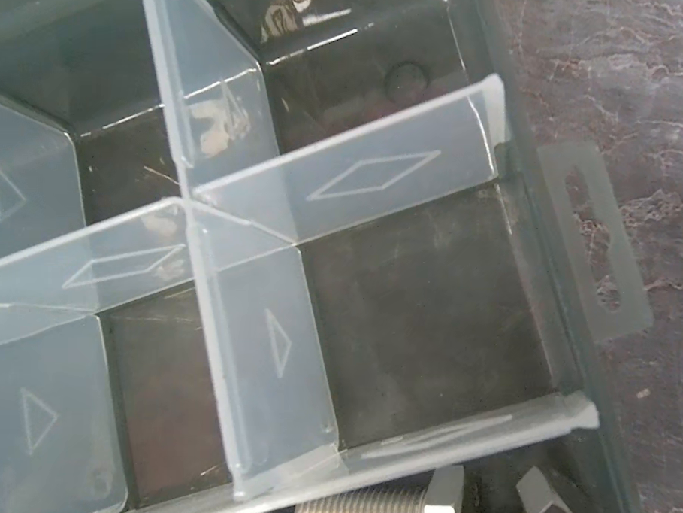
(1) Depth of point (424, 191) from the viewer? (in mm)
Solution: Its depth is about 147 millimetres.
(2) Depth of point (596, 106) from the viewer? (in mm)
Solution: Its depth is about 148 millimetres.
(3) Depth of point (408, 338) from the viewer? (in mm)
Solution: Its depth is about 155 millimetres.
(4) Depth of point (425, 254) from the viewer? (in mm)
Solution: Its depth is about 157 millimetres.
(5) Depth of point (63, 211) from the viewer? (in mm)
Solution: Its depth is about 194 millimetres.
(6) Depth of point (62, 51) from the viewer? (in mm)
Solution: Its depth is about 172 millimetres.
